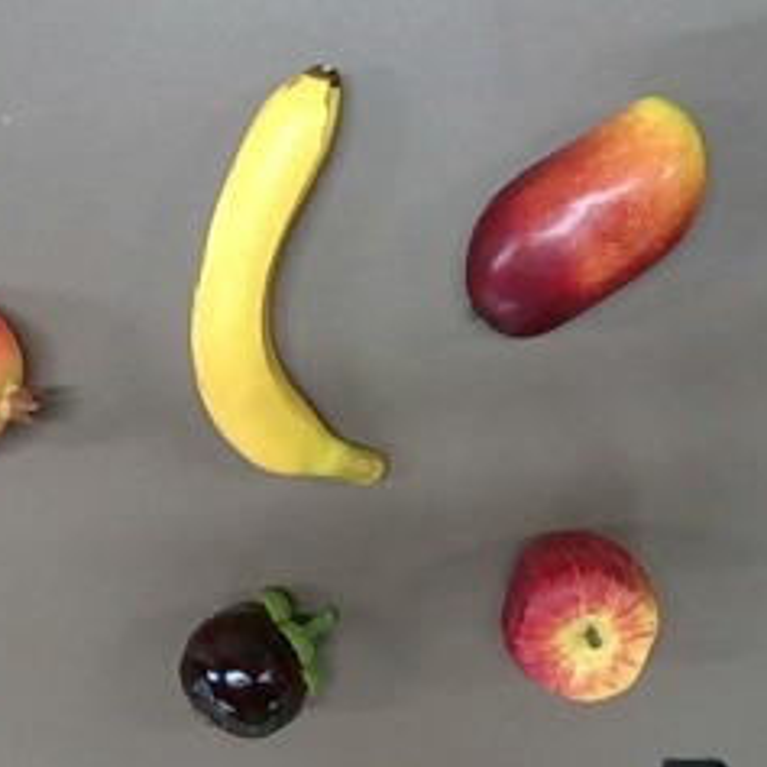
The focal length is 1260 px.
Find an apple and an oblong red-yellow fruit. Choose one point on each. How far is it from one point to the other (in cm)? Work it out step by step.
Apple: pixel (580, 613), depth: about 54.0 cm
Oblong red-yellow fruit: pixel (587, 215), depth: about 51.2 cm
Difference in the image plane: about 16.9 cm
Depth difference = 54.0 - 51.2 = 2.8 cm
Total distance = sqrt(difference in the image plane^2 + depth difference^2) = sqrt(16.9^2 + 2.8^2) = 17.1 cm
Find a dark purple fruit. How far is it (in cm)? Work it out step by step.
Position in the image: (250, 665)
Edges: (224, 730), (284, 590)
Size in pixels = sqrt((284 - 224)^2 + (730 - 590)^2) = 152 px
Real size: about 6.9 cm
Distance from the camera = focal length * real size / size in pixels = 1260 * 6.9 / 152 = 57.2 cm
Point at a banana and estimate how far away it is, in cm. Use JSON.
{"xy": [257, 309], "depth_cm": 54.9}
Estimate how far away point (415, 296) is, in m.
0.58
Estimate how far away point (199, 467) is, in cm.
59.9
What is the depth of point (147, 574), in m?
0.61
